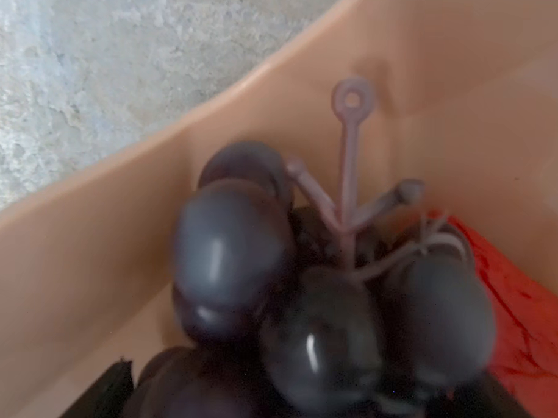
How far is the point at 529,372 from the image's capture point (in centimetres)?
11.5

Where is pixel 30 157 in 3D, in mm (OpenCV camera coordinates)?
(-73, -15, 123)

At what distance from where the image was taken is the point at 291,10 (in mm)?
117

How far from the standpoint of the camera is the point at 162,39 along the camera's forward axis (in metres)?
0.12

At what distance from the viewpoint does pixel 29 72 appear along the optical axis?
4.52 inches

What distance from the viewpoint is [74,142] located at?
0.405 feet

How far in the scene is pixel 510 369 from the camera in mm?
114

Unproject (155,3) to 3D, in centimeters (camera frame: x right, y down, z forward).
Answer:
(-3.5, -5.5, 11.2)

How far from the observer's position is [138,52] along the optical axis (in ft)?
0.38

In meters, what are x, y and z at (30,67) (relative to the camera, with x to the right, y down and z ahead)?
(-0.070, -0.038, 0.114)

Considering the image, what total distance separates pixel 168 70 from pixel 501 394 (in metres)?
0.11

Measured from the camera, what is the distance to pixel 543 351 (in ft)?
0.38

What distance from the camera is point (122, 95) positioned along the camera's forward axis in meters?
0.12
